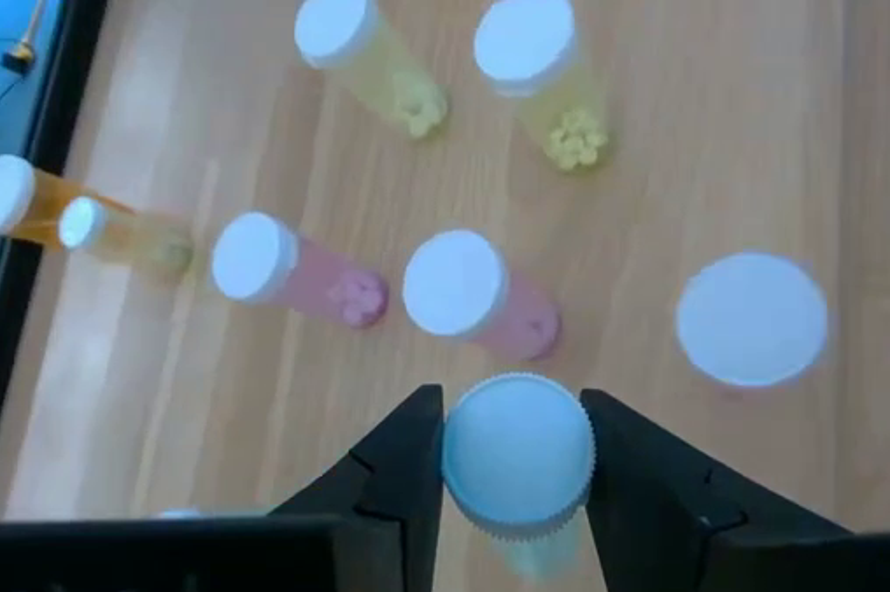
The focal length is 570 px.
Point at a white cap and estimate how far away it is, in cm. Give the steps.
Location: (752, 309)
Endpoints: (751, 253), (751, 386)
Span in pixels = 386 - 253 = 133 px
Real span ≈ 2.6 cm
Distance from the camera = focal length * real span / span in pixels = 570 * 2.6 / 133 = 11.1 cm
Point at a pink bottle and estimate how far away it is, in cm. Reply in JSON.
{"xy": [274, 270], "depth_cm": 16.3}
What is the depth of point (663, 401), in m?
0.169
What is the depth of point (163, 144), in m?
0.365
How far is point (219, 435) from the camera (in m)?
0.298
